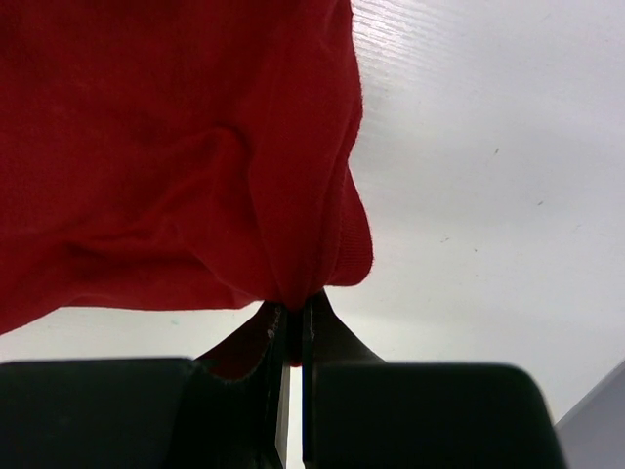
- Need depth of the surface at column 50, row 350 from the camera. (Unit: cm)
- Seen from the camera, the surface at column 50, row 350 lies at a depth of 21.4 centimetres.
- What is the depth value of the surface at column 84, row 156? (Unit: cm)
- From the viewpoint of this photo, the surface at column 84, row 156 is 15.0 centimetres away.
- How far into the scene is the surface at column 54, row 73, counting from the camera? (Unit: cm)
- Looking through the camera, the surface at column 54, row 73 is about 13.7 centimetres away.
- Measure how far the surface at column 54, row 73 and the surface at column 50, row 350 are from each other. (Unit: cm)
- Going straight from the surface at column 54, row 73 to the surface at column 50, row 350 covers 15.4 centimetres.
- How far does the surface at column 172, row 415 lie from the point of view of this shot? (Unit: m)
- The camera is separated from the surface at column 172, row 415 by 0.031 metres.
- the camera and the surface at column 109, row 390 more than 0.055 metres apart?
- no
